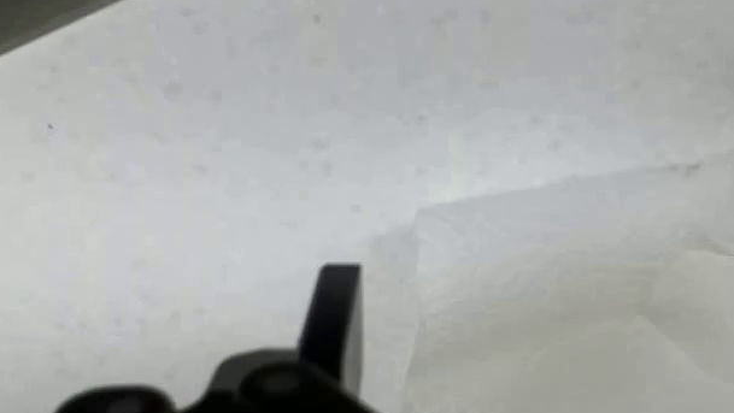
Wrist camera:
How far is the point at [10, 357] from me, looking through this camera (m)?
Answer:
approx. 0.311 m
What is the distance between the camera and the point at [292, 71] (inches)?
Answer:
approx. 9.9 in
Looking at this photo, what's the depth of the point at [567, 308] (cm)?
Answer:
approx. 27.9 cm
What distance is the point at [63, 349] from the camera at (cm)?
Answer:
approx. 30.7 cm
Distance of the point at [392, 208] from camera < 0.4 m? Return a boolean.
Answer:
true
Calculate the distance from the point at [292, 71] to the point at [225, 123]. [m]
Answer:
approx. 0.026 m
